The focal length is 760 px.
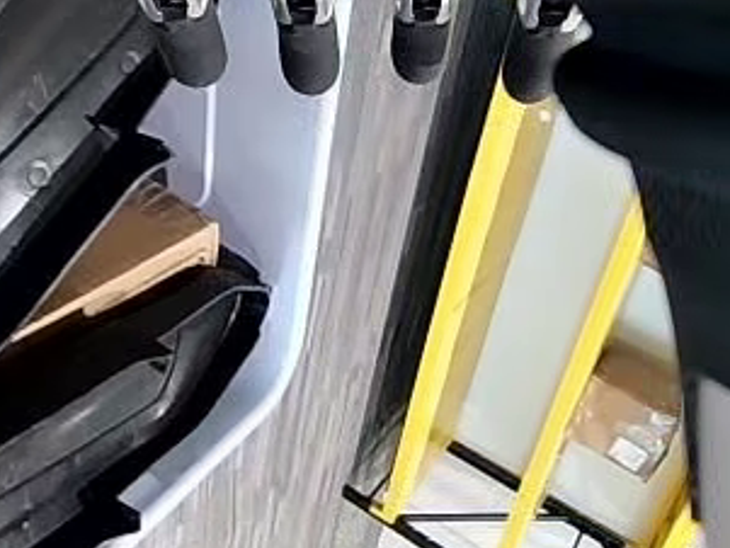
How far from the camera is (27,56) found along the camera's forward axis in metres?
0.358

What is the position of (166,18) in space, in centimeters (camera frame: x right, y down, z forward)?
(-4.2, -5.4, 15.8)

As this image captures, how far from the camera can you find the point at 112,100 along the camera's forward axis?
16.24 inches

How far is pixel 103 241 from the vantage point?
474 millimetres

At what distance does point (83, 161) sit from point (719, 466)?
0.396 metres

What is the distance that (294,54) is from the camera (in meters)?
0.185

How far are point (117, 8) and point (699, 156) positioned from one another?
0.386 meters

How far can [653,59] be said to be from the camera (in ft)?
0.199

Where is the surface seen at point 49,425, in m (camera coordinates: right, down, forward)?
(-0.169, 0.081, 0.404)

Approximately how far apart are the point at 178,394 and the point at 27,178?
178 millimetres

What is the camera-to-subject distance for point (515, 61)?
178 millimetres

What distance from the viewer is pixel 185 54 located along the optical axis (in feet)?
0.566

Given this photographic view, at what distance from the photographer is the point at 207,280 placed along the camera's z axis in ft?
1.614

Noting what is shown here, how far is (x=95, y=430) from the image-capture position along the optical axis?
0.444 m

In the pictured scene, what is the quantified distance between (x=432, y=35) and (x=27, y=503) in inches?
14.44

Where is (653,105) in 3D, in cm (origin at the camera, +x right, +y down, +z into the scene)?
(2.3, -1.3, 6.1)
